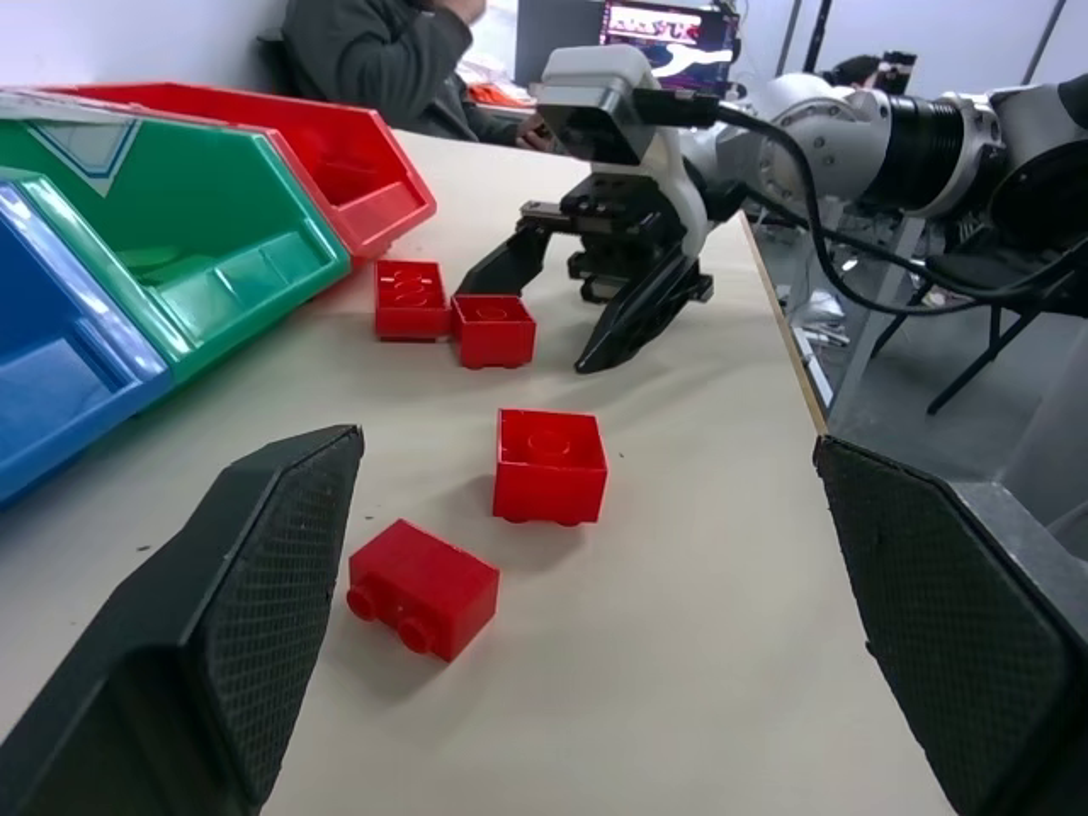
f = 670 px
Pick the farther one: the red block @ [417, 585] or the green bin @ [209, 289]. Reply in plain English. Between the red block @ [417, 585] and the green bin @ [209, 289], the one lying at greater depth is the green bin.
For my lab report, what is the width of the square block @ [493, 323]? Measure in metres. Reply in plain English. To fit around the square block @ [493, 323], the fingers should spread 0.034 m.
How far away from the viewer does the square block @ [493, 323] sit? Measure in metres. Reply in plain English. The distance from the camera to the square block @ [493, 323] comes out to 0.282 m.
